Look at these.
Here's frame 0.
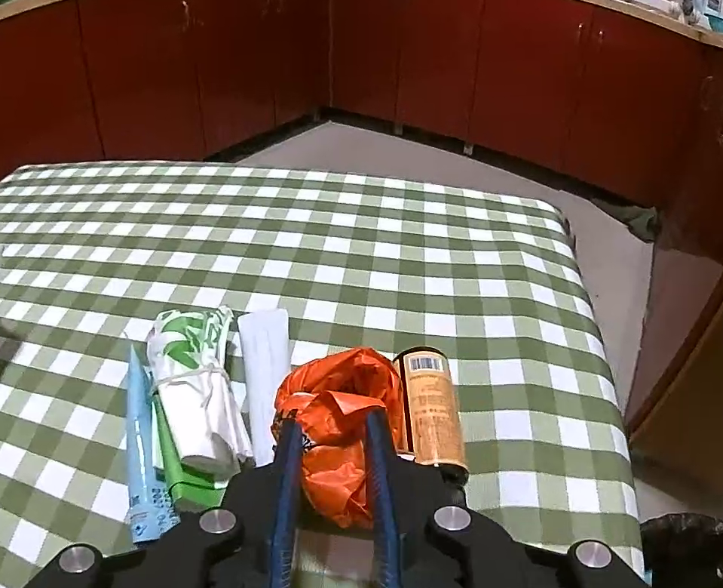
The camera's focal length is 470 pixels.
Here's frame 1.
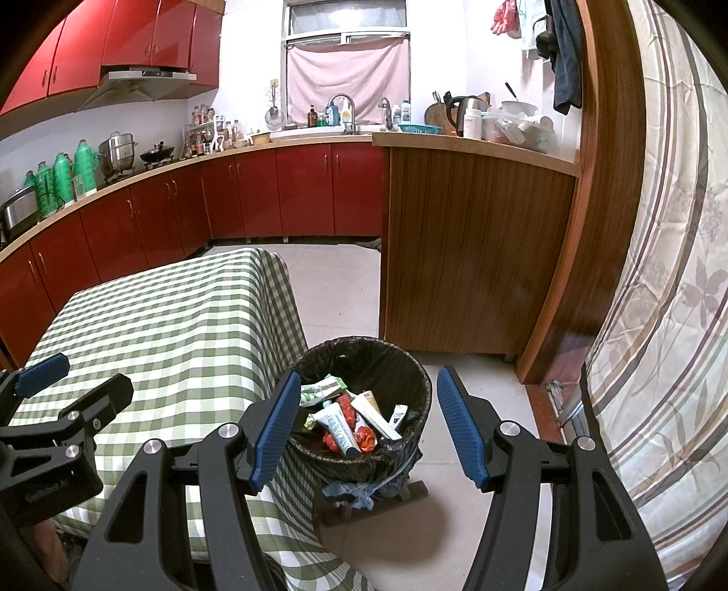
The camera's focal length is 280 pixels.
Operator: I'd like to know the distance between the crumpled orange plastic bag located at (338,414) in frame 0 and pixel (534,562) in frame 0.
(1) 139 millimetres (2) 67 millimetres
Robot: (2) 67 millimetres
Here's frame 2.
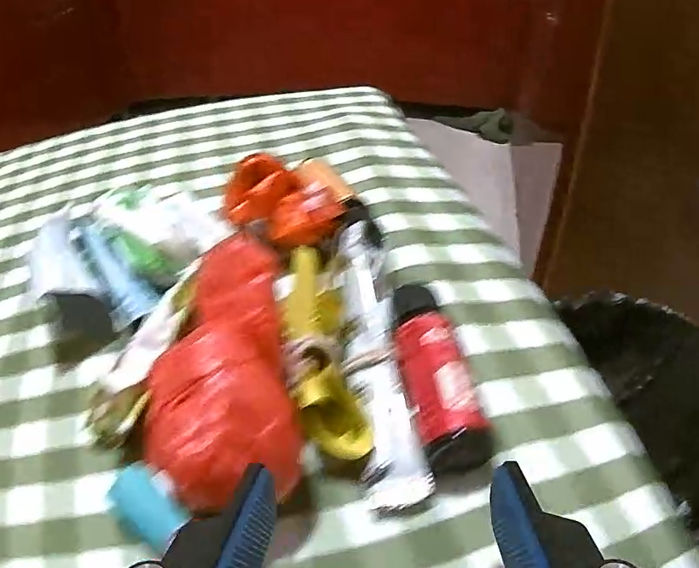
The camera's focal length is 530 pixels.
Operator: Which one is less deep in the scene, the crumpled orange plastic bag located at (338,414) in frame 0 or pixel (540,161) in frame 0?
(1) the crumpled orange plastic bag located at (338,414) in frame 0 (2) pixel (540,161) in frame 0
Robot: (1) the crumpled orange plastic bag located at (338,414) in frame 0
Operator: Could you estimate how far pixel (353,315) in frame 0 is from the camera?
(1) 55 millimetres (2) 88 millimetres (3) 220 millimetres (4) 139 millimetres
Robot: (3) 220 millimetres
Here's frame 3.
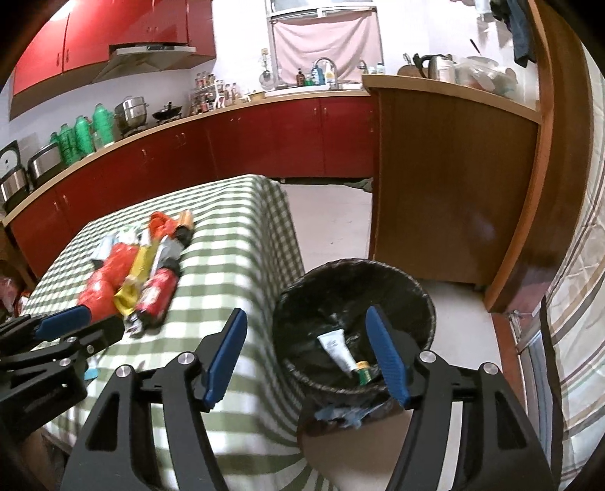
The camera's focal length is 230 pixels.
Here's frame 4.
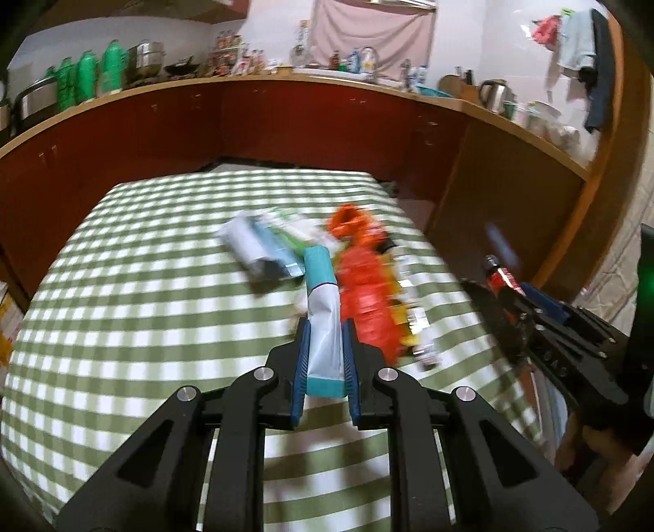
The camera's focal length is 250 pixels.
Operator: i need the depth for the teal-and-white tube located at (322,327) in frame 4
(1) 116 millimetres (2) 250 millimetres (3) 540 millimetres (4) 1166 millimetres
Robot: (1) 116 millimetres
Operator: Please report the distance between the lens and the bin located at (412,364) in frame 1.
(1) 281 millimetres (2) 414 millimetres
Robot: (2) 414 millimetres
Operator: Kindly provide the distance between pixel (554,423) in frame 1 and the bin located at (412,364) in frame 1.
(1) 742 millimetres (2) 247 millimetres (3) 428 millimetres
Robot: (1) 742 millimetres
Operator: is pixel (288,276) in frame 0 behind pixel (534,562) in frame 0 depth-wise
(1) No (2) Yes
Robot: (2) Yes
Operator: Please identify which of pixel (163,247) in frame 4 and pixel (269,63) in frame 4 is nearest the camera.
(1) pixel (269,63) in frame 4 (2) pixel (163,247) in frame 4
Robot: (2) pixel (163,247) in frame 4
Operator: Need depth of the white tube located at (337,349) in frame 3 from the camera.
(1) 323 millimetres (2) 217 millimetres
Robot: (1) 323 millimetres
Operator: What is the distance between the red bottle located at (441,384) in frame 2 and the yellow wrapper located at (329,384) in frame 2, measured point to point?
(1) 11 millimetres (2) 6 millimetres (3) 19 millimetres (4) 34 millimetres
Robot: (4) 34 millimetres
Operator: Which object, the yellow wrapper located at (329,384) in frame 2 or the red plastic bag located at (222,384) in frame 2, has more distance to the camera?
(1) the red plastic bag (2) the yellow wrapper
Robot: (2) the yellow wrapper
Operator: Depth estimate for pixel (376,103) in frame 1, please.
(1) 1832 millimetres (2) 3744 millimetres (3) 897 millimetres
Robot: (1) 1832 millimetres
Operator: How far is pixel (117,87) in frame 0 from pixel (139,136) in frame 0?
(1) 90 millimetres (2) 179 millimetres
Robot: (2) 179 millimetres
